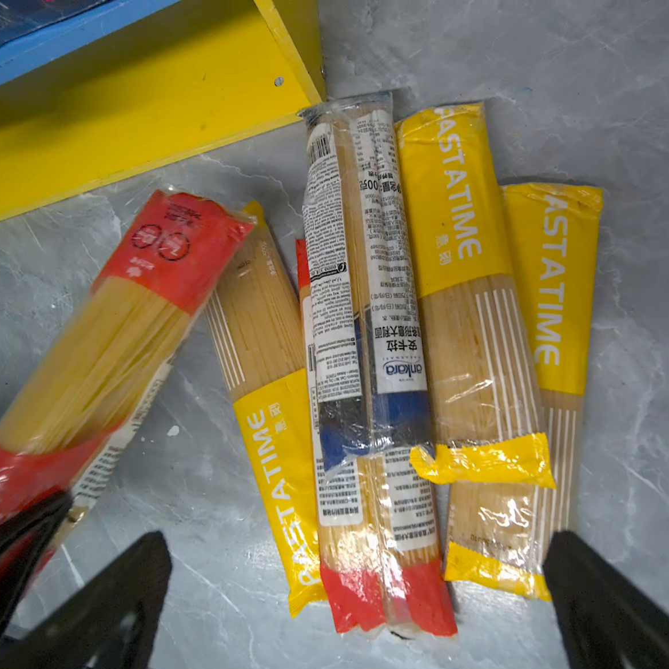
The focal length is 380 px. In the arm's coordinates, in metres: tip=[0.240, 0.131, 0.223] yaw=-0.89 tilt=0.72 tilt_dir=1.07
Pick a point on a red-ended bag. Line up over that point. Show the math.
Red-ended bag: at (386, 594)
Where the gripper would land: (434, 461)
Offset right in the image ≈ -0.035 m
Offset up in the image ≈ -0.081 m
Image right, in the arm's axes = (cos(yaw), sin(yaw)) = (cos(-0.89), sin(-0.89)) = (0.629, -0.777)
Image up, in the arm's axes = (-sin(yaw), cos(yaw)) = (0.777, 0.629)
Move = offset right · image right + offset up · image up = -0.035 · (0.629, -0.777) + (-0.081) · (0.777, 0.629) = (-0.085, -0.024) m
New position = tip + move = (0.240, 0.131) + (-0.085, -0.024) = (0.155, 0.107) m
Length of the move = √((-0.085)² + (-0.024)²) = 0.088 m
Lined up already (within 0.02 m)? 0.088 ≥ 0.02, so no
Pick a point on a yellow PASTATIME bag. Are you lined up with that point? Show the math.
Yellow PASTATIME bag: at (274, 451)
Where the gripper would land: (434, 461)
Offset right in the image ≈ -0.124 m
Offset up in the image ≈ 0.003 m
Image right, in the arm's axes = (cos(yaw), sin(yaw)) = (cos(-0.89), sin(-0.89)) = (0.629, -0.777)
Image up, in the arm's axes = (-sin(yaw), cos(yaw)) = (0.777, 0.629)
Move = offset right · image right + offset up · image up = -0.124 · (0.629, -0.777) + 0.003 · (0.777, 0.629) = (-0.076, 0.098) m
New position = tip + move = (0.240, 0.131) + (-0.076, 0.098) = (0.164, 0.229) m
Length of the move = √((-0.076)² + 0.098²) = 0.124 m
Lined up (within 0.02 m)? 0.124 ≥ 0.02, so no
